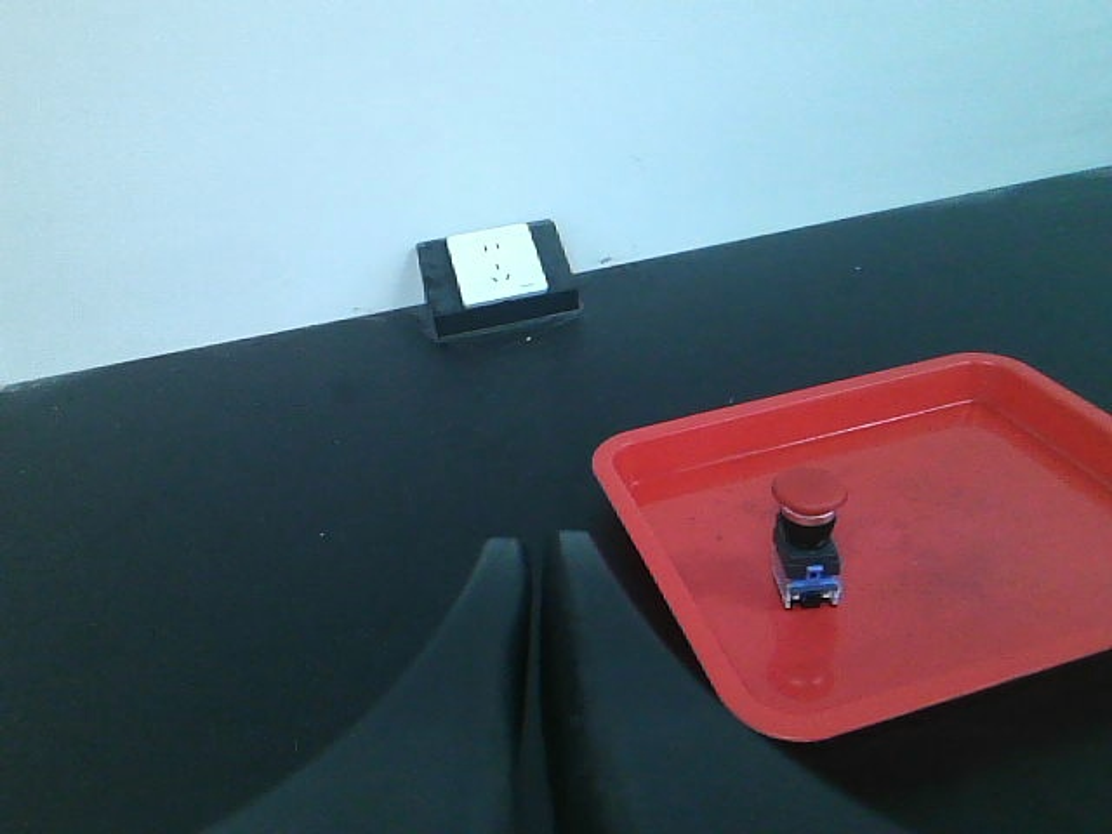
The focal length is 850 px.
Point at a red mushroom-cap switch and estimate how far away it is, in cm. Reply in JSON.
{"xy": [808, 490], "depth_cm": 45.5}
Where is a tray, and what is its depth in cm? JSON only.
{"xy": [975, 534], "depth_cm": 51.9}
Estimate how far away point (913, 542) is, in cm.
51.9
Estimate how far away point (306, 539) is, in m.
0.592
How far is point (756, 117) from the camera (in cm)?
90.7
